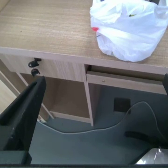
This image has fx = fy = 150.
Q1. distance camera the bag at (130, 23)
Answer in inches.
A1. The scene depth at the bag at (130, 23) is 12.0 inches.

Q2. What is the depth separation between the surface at (5, 115) and the surface at (159, 113), the farther of the two (inches)?
A2. The distance from the camera to the surface at (159, 113) exceeds that to the surface at (5, 115) by 36.3 inches.

Q3. How far away does the surface at (99, 160) sit from the point where this was shot (inches)?
A3. The surface at (99, 160) appears at a camera distance of 35.1 inches.

Q4. The surface at (72, 142) is it farther from camera than the surface at (3, 27)? Reply YES or NO.
A4. YES

Q5. Which one is more in the foreground, the surface at (28, 13) or the surface at (126, 137)?
A5. Looking at the surface at (28, 13) and the surface at (126, 137), the camera sits closer to the surface at (28, 13).

Q6. How far are the surface at (72, 142) and the bag at (130, 23) from each other (inches)?
A6. The 3D distance between the surface at (72, 142) and the bag at (130, 23) comes to 32.8 inches.

